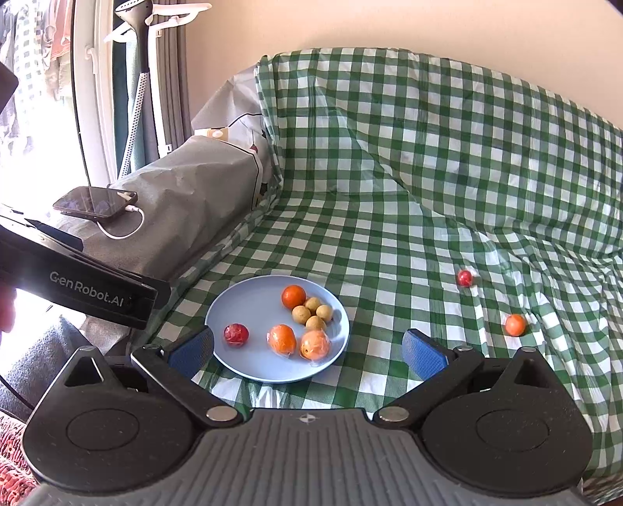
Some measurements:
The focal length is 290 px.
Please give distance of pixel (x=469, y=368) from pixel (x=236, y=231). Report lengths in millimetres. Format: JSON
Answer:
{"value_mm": 542}
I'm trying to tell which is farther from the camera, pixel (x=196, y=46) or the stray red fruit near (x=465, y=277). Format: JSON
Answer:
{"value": "pixel (x=196, y=46)"}
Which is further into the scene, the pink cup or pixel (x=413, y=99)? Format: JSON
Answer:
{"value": null}
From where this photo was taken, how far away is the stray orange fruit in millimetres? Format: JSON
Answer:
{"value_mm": 382}
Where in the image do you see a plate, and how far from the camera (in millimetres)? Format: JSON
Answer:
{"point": [249, 304], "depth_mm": 430}
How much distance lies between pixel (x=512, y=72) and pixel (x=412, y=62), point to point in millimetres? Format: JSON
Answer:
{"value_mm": 356}
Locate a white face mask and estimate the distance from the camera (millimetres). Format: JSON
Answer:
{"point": null, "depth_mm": null}
